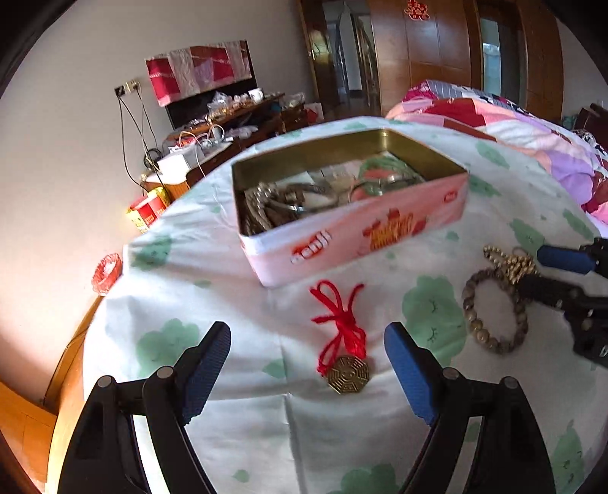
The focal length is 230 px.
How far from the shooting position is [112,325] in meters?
0.140

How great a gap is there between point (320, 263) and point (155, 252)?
16.6 cm

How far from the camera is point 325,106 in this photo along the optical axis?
111.03 inches

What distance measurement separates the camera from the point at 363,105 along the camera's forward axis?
3288mm

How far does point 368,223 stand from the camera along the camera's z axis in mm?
151

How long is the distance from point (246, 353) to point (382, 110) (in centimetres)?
332.1

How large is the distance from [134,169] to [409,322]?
1526 millimetres

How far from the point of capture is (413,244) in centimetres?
17.0

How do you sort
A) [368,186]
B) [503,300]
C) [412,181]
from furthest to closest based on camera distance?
[368,186], [412,181], [503,300]

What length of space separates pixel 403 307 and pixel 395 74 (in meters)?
3.178

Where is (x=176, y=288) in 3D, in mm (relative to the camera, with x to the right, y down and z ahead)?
(-101, 20, 161)

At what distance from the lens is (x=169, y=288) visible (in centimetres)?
16.1

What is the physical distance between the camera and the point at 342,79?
3.277 meters

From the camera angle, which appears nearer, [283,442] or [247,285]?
[283,442]

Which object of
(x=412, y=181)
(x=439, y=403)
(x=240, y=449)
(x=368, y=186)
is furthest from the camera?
(x=368, y=186)

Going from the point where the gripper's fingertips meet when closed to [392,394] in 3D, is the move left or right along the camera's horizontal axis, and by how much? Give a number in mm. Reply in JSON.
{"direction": "right", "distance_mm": 45}

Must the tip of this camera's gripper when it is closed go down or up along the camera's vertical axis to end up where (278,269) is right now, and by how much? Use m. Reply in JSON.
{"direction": "up", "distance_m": 0.029}

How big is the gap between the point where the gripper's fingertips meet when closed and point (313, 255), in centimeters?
4.6

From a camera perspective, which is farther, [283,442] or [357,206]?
[357,206]

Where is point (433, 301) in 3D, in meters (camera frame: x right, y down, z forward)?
(0.083, 0.026, 0.134)

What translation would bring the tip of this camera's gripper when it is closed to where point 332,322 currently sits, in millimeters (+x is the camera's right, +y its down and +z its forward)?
(16, 2, 8)

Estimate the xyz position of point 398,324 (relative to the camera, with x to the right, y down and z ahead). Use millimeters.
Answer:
(43, 29, 100)

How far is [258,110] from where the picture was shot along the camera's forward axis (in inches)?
58.29

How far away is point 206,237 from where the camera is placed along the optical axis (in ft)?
0.687

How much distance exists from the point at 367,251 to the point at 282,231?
2.71 inches

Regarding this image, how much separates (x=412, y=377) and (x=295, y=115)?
2.061 meters
